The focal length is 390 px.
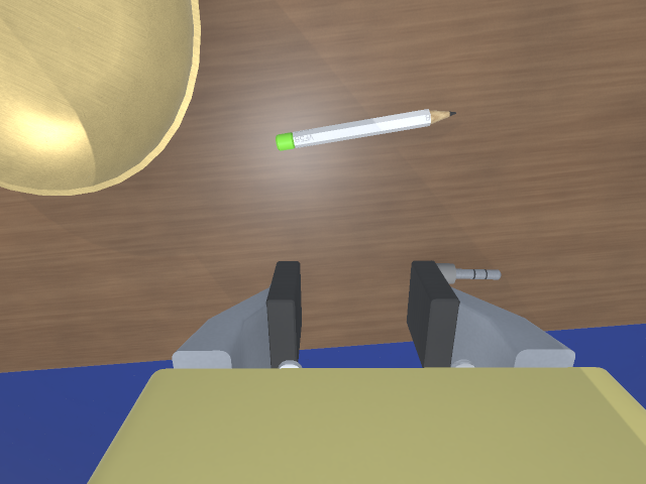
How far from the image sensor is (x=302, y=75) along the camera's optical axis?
20.9cm

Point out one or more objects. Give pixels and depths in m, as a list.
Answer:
- plug (466, 273): 0.247 m
- bowl (91, 89): 0.210 m
- pencil (359, 128): 0.212 m

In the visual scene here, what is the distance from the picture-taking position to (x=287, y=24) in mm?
200

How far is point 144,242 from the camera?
0.251m

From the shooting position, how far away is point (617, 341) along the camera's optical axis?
1.249 meters

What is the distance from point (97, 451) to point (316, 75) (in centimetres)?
178.1

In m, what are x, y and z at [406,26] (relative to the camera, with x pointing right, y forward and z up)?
(0.043, 0.199, 0.110)

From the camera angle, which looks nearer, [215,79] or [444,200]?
[215,79]

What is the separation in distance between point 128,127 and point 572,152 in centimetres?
24.9

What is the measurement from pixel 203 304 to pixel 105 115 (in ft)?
0.430

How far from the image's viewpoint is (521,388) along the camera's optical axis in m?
0.066

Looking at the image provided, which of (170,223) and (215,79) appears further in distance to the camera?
(170,223)

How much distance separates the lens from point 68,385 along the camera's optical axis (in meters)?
1.354

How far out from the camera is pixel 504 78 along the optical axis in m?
0.209

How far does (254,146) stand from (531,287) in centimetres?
20.2

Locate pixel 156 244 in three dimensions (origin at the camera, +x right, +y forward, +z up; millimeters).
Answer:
(-107, 252, -2)

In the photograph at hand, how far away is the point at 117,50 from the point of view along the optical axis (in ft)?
0.662

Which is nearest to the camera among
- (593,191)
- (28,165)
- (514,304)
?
(28,165)
